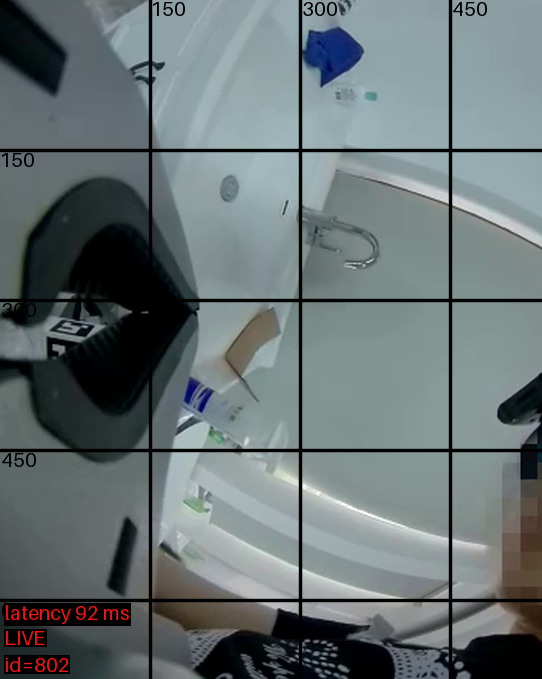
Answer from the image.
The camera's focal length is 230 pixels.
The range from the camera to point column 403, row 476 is 0.956 m.
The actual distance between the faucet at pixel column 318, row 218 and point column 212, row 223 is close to 0.308 m.
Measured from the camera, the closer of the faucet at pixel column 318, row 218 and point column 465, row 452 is the faucet at pixel column 318, row 218.
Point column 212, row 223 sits 0.430 m from the camera.
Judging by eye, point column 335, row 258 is 0.820 m from the camera.
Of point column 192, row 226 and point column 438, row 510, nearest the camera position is point column 192, row 226.
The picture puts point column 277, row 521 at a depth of 1.156 m.
